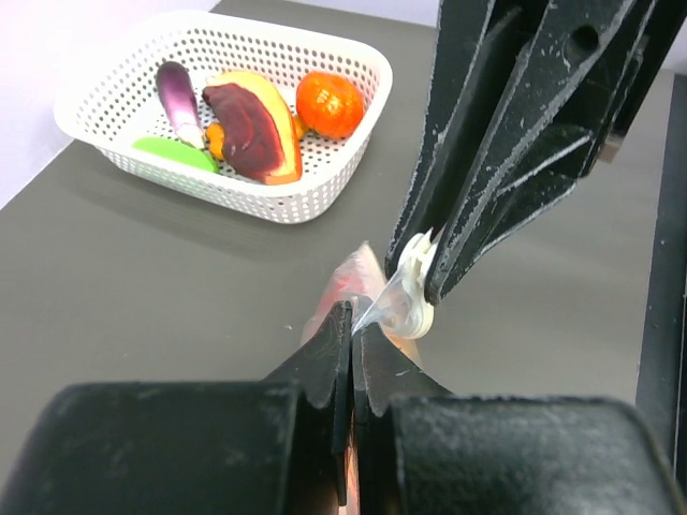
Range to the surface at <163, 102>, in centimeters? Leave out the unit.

52.2

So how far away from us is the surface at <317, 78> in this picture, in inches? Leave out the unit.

18.6

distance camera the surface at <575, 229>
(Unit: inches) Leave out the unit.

17.1

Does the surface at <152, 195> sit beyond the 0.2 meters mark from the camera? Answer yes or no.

yes

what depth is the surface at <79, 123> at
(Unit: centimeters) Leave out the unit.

47.5

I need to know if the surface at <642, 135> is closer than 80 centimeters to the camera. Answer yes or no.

yes

